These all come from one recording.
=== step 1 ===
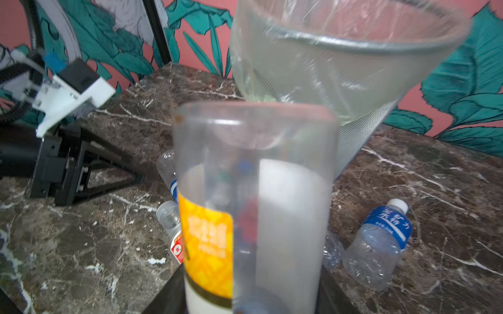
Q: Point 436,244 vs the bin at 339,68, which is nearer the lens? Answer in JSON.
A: {"estimate": "bin at 339,68"}
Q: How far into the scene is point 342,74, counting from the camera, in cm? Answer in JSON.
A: {"estimate_cm": 17.2}
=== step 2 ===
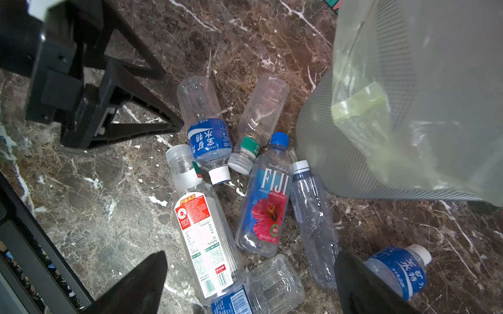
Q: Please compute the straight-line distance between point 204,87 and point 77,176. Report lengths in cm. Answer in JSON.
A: {"estimate_cm": 23.6}
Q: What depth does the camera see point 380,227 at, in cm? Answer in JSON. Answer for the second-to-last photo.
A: {"estimate_cm": 28.7}
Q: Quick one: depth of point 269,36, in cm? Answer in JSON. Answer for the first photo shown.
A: {"estimate_cm": 17.6}
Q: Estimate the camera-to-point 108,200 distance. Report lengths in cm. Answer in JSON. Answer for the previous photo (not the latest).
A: {"estimate_cm": 37.0}
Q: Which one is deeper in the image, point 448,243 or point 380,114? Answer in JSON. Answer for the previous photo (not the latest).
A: {"estimate": "point 448,243"}
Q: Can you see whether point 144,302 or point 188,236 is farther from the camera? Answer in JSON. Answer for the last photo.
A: {"estimate": "point 188,236"}
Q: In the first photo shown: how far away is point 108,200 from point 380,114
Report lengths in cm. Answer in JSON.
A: {"estimate_cm": 50.8}
